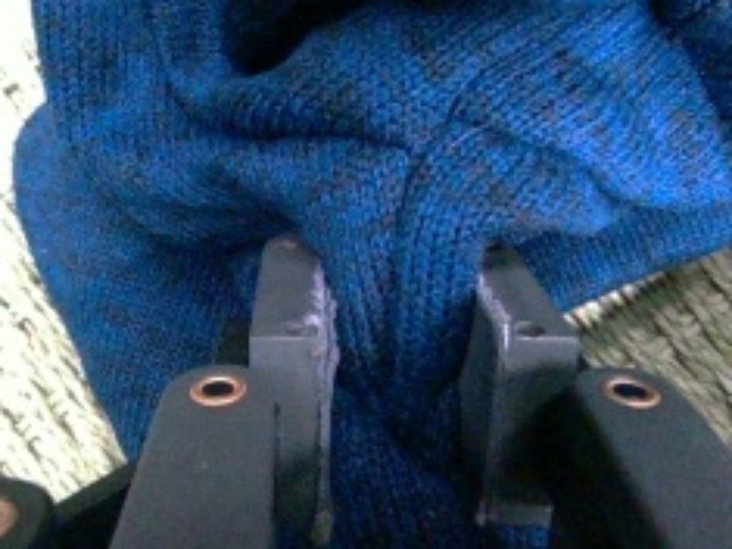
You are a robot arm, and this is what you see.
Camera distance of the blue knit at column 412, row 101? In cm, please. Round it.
9 cm from the camera.
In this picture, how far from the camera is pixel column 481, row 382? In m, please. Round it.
0.08 m from the camera.
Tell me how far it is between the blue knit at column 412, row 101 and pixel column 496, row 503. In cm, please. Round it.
They're about 5 cm apart.
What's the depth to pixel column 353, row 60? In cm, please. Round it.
Roughly 9 cm from the viewpoint.
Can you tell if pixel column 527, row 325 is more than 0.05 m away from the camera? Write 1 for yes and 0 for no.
1
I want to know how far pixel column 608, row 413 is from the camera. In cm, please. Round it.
Depth: 7 cm.
